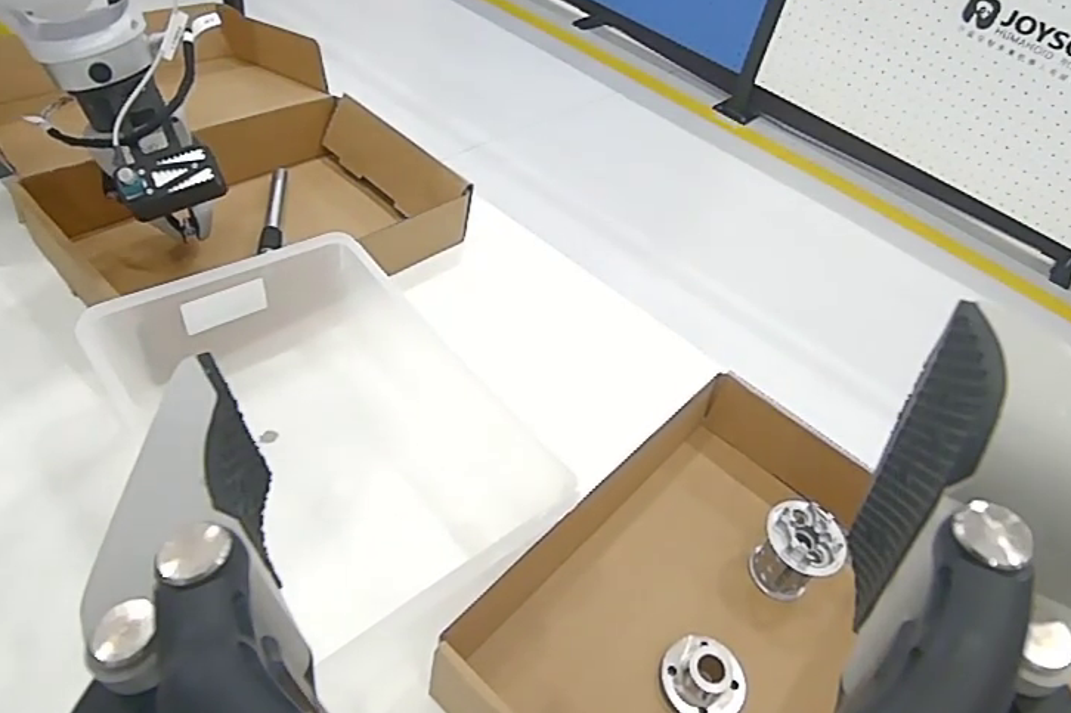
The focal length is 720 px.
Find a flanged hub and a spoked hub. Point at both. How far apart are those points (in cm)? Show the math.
Flanged hub: pixel (703, 676), depth ≈ 45.9 cm
Spoked hub: pixel (801, 545), depth ≈ 49.3 cm
Gap in the image plane ≈ 10.0 cm
Depth gap = 49.3 - 45.9 = 3.4 cm
Straight-line distance = √(gap in the image plane² + depth gap²) = √(10.0² + 3.4²) = 10.6 cm
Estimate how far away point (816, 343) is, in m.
1.596
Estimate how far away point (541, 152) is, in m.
1.954
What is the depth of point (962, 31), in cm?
178.8
